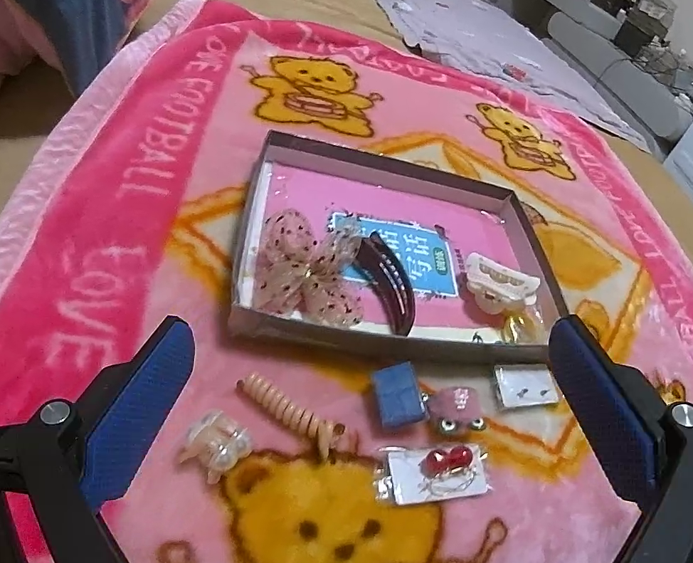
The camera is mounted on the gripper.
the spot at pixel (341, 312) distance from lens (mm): 336
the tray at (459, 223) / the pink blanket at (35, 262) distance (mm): 431
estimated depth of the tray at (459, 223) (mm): 485
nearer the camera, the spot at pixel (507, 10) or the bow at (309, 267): bow at (309, 267)
